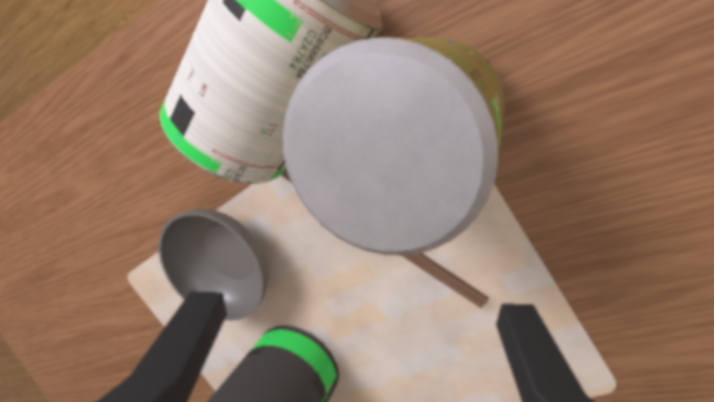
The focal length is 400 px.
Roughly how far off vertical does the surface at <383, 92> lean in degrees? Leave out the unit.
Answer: 90
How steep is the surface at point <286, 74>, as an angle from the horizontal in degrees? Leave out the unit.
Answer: 37
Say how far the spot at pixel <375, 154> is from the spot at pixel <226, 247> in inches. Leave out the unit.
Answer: 8.8
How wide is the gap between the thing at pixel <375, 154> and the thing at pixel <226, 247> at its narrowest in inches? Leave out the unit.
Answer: 4.5
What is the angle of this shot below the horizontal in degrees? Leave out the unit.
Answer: 60
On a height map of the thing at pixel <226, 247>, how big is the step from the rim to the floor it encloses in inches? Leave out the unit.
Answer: 1.0
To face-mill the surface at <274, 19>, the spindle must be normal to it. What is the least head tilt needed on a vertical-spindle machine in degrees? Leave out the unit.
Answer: 14
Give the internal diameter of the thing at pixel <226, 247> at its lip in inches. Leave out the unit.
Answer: 3.4
